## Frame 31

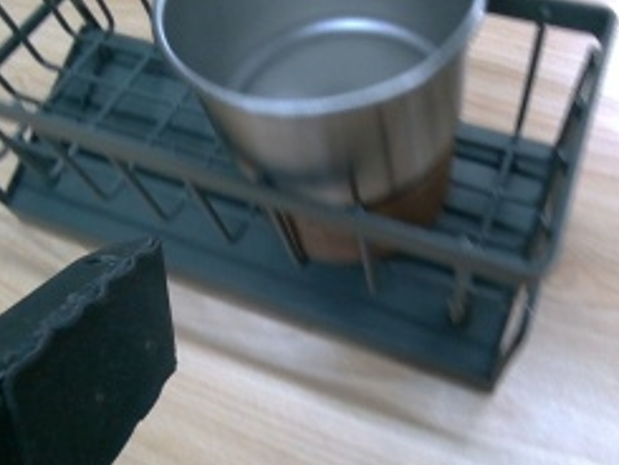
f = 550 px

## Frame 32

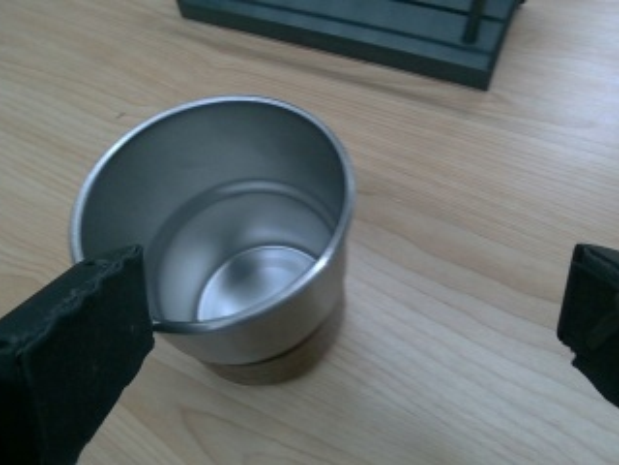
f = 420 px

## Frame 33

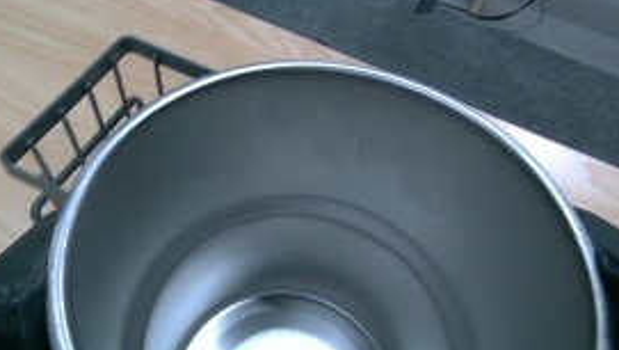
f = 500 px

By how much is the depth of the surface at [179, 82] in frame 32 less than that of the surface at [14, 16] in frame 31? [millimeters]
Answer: 83
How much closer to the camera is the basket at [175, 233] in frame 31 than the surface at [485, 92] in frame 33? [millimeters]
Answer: 1117
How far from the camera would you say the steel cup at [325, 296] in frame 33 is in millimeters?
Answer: 118
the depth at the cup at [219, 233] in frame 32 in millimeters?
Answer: 181
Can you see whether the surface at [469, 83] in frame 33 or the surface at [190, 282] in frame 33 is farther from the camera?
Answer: surface at [469, 83] in frame 33
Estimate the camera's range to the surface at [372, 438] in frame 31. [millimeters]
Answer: 202
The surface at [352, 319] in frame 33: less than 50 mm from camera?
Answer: No.
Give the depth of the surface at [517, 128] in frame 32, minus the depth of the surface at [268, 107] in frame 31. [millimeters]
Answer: 112
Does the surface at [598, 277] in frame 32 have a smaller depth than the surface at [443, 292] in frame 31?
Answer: Yes.
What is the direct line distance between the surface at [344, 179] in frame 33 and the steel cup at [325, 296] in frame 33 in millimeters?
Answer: 34
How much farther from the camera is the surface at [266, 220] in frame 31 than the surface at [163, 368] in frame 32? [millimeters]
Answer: 50
